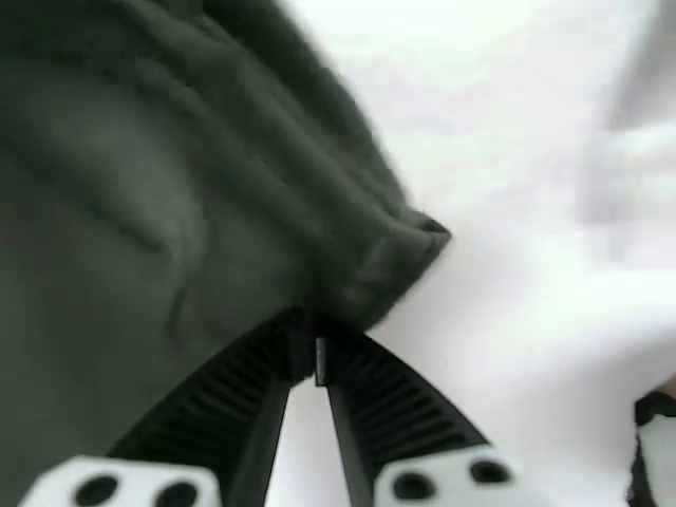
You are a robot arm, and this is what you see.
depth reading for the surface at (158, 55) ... 9.9 cm
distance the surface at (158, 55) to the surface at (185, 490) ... 8.2 cm
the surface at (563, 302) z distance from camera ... 13.8 cm
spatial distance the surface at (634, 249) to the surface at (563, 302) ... 2.3 cm
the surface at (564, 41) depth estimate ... 10.0 cm
